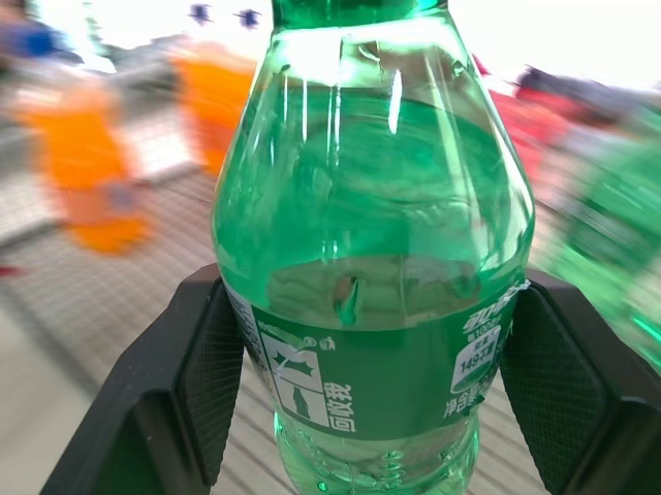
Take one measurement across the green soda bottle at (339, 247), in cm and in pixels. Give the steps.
Physical size ~ 5.1 cm
Opposite edges: (216, 247), (529, 247)
Size in the image = 529 - 216 = 313 px
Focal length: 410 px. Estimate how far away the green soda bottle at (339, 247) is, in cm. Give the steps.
Depth = focal length * physical size / size in the image = 410 * 5.1 / 313 = 6.7 cm
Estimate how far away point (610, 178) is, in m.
0.21
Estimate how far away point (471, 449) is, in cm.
9.8
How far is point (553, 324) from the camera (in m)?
0.07
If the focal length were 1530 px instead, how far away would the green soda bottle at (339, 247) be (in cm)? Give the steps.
Depth = focal length * physical size / size in the image = 1530 * 5.1 / 313 = 24.9 cm
